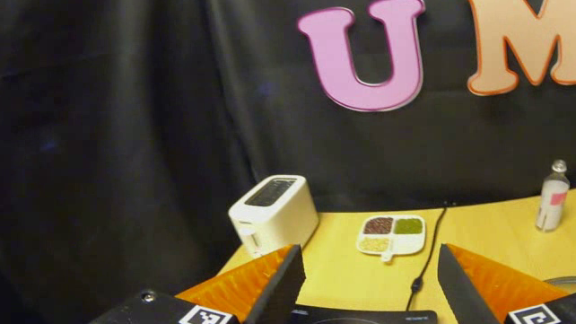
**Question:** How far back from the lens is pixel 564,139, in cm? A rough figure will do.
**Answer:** 44

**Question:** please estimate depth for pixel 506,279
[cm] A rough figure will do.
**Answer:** 9

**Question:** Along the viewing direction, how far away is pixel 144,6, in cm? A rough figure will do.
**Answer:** 53

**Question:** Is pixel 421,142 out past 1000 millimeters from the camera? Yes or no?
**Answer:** No.

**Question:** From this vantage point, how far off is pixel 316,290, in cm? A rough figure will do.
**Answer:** 55

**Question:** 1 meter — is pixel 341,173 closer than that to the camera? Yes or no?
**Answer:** Yes.

